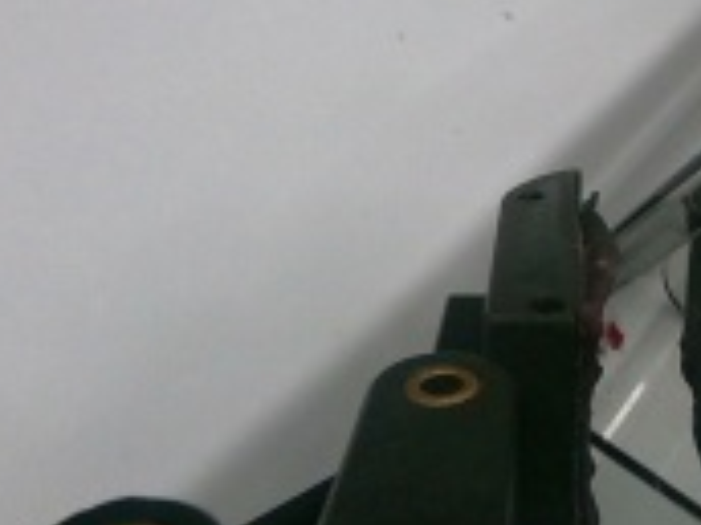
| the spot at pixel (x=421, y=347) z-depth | 7.4 in |
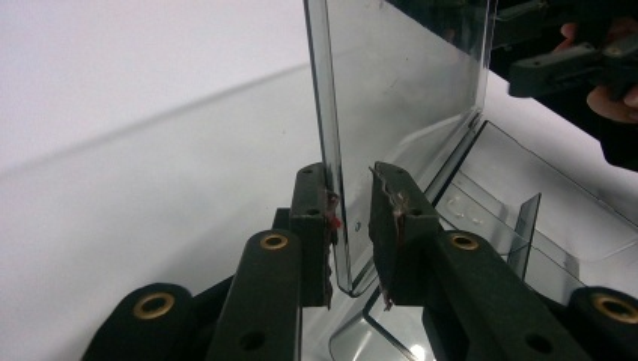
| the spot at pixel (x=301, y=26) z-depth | 12.6 in |
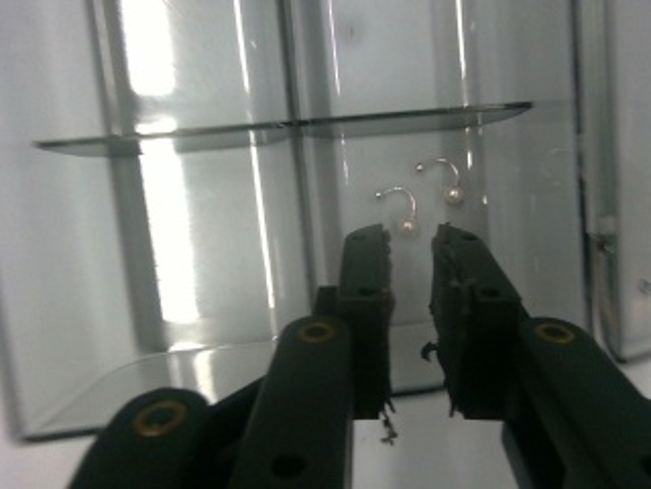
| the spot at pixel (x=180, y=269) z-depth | 5.3 in |
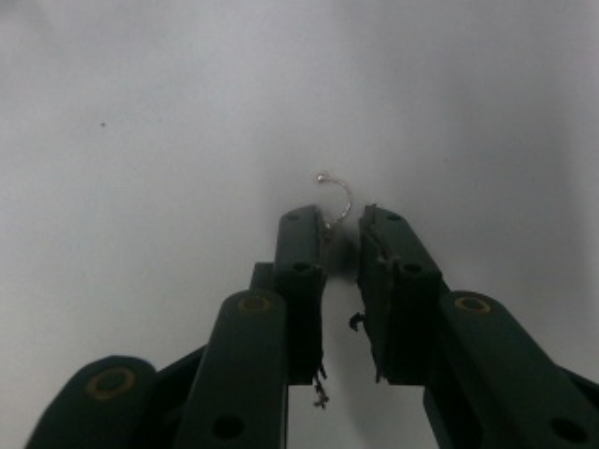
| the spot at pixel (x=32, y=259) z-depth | 4.2 in |
